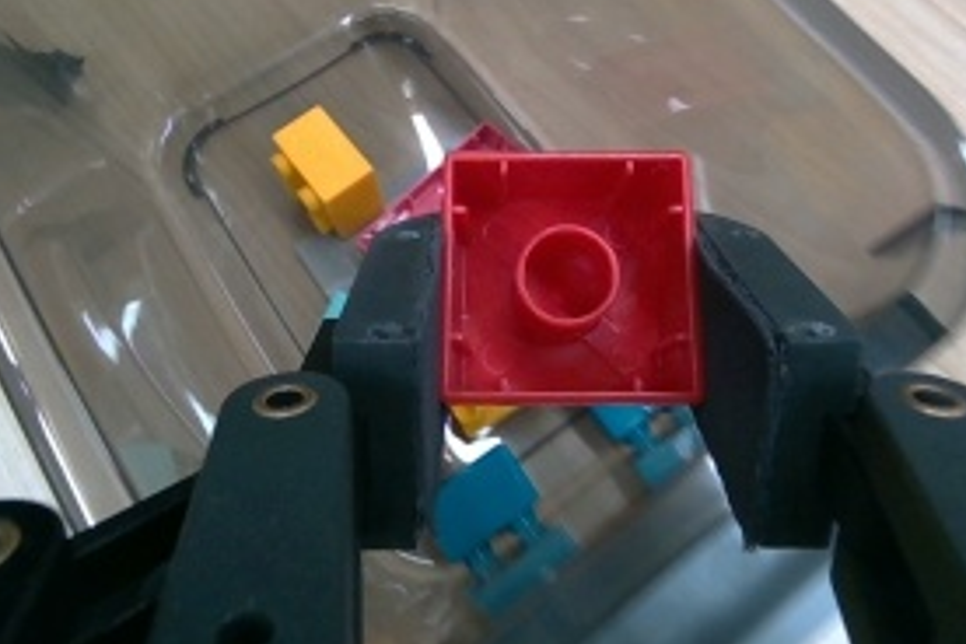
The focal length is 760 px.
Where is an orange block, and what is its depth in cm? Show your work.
Position in the image: (327, 169)
Edges: (296, 195), (360, 152)
Span in the image = √((360 - 296)² + (195 - 152)²) = 77 px
Real span ≈ 2.5 cm
Distance from the camera = focal length · real span / span in the image = 760 · 2.5 / 77 = 24.7 cm
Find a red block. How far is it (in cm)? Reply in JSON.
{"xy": [568, 274], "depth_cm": 10.4}
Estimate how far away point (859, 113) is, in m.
0.148
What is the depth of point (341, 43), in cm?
30.3
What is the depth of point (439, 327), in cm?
9.1
